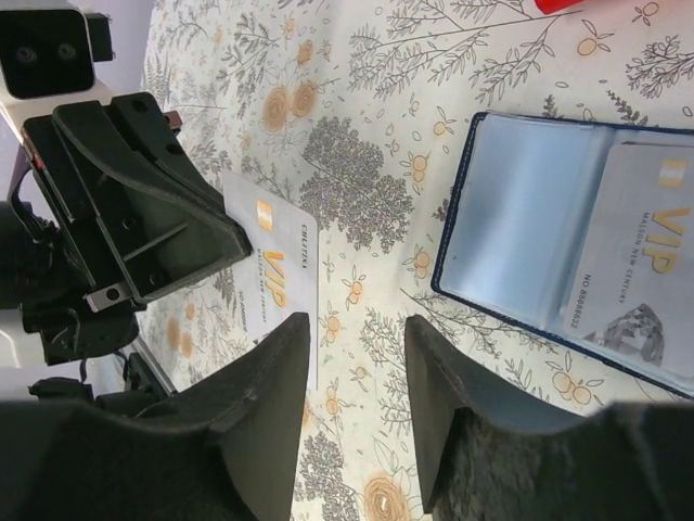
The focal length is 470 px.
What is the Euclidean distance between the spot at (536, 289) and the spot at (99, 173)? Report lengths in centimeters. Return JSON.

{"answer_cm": 21.7}

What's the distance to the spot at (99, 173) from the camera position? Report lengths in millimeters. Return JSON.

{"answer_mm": 227}

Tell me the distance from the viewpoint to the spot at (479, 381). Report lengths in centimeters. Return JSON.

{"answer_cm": 8.9}

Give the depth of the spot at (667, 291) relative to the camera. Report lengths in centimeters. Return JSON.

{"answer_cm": 18.0}

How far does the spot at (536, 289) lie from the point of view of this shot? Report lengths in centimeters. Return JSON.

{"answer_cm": 22.3}

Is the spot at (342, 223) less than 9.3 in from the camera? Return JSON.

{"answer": false}

